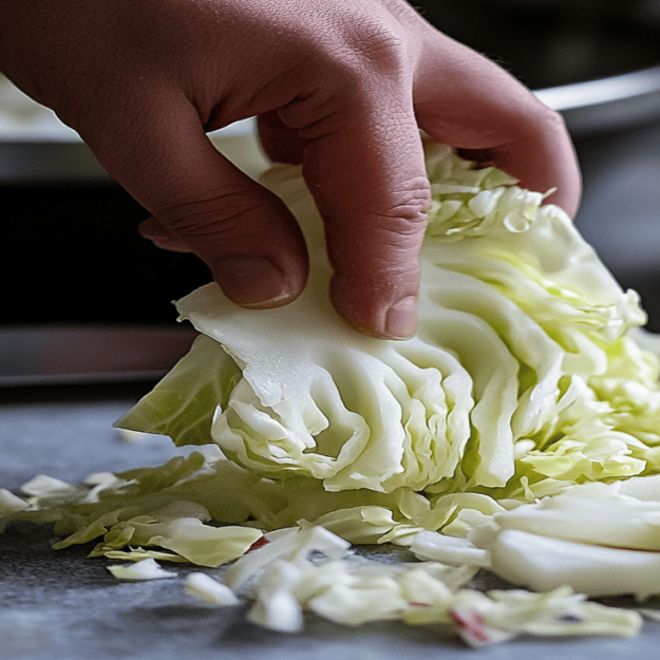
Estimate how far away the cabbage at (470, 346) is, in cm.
59.1
